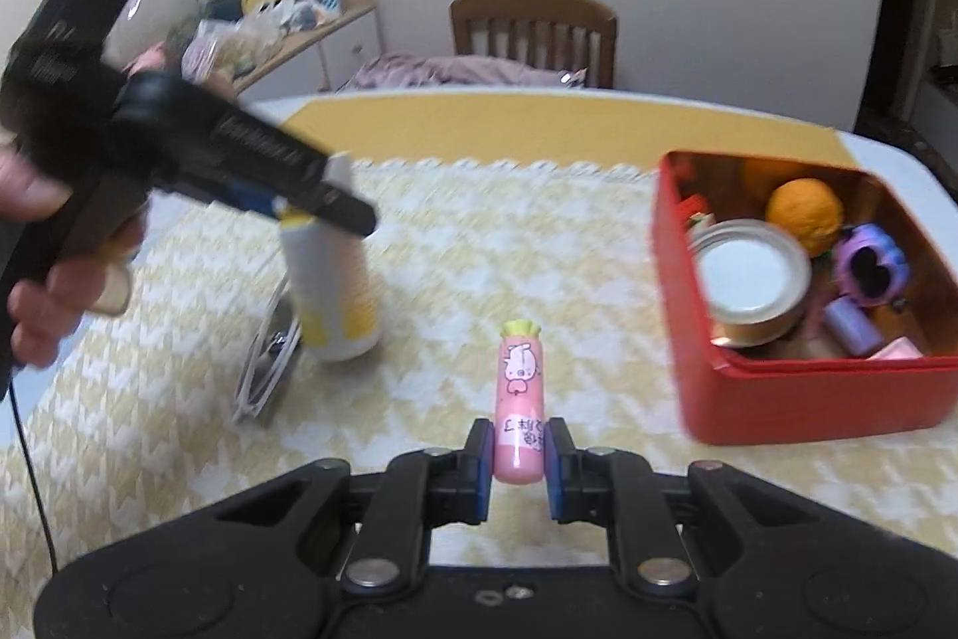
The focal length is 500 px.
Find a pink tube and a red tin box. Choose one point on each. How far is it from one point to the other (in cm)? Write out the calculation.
Pink tube: pixel (518, 408), depth: about 15.5 cm
Red tin box: pixel (776, 393), depth: about 19.2 cm
Gap in the image plane: about 11.1 cm
Depth gap = 19.2 - 15.5 = 3.7 cm
Total distance = sqrt(gap in the image plane^2 + depth gap^2) = sqrt(11.1^2 + 3.7^2) = 11.7 cm
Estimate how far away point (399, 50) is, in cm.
114.5
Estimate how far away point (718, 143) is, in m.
0.437
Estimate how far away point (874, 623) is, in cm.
3.7
